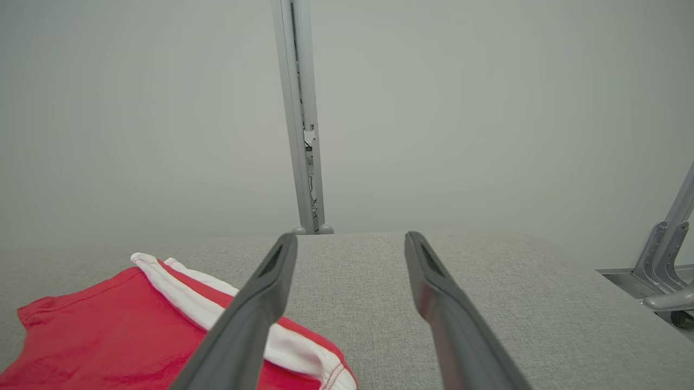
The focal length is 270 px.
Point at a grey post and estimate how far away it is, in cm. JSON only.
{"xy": [300, 113], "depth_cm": 62.3}
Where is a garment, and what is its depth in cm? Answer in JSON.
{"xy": [120, 331], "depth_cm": 23.0}
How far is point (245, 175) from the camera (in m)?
0.672
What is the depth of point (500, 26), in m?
0.539
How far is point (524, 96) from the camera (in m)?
0.596
